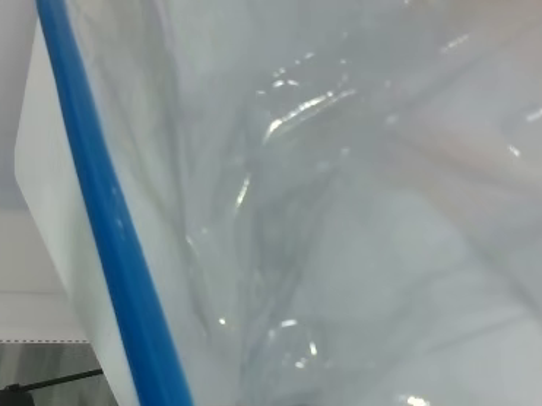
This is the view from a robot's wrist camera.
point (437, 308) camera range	12 inches
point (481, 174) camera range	11 inches
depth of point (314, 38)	14 inches
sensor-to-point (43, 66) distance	31 inches
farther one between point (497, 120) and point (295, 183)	point (295, 183)
